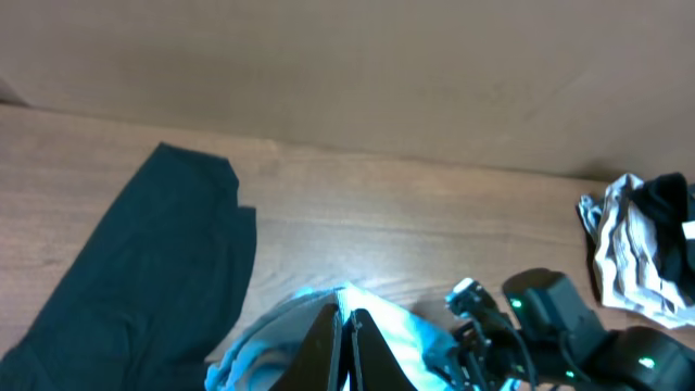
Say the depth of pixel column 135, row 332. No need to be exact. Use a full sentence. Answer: The distance from the camera to pixel column 135, row 332 is 454 millimetres.
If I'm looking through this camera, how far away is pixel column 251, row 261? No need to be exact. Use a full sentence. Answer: Pixel column 251, row 261 sits 546 millimetres from the camera.
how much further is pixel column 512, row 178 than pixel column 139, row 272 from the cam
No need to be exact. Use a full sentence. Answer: Along the optical axis, pixel column 512, row 178 lies beyond pixel column 139, row 272 by 280 millimetres.
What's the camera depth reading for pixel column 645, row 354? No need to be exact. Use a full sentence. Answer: The camera sees pixel column 645, row 354 at a depth of 309 millimetres.
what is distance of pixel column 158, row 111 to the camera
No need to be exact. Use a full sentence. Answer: The camera sees pixel column 158, row 111 at a depth of 584 millimetres.
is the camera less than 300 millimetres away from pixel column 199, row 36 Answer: no
